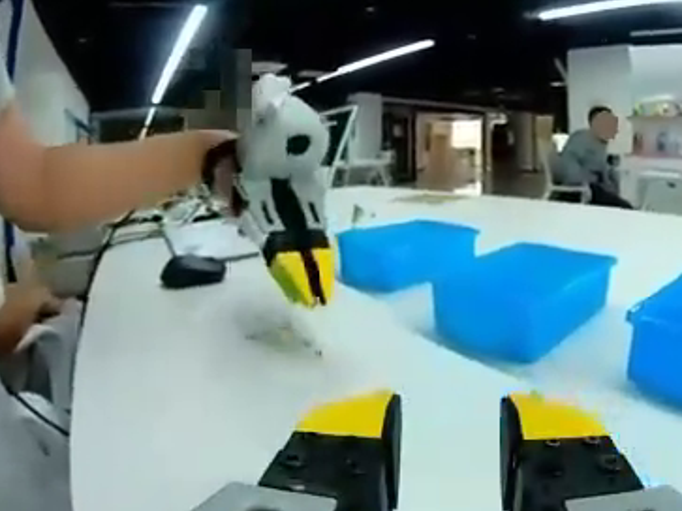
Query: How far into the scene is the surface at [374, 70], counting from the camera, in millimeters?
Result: about 4608mm
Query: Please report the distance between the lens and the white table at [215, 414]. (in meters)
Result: about 0.251m
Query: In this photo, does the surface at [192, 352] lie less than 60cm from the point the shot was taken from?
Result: yep
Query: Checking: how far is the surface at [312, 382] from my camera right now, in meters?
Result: about 0.289m
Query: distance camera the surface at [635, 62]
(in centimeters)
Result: about 277.5cm
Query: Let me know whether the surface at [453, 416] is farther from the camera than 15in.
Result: nope
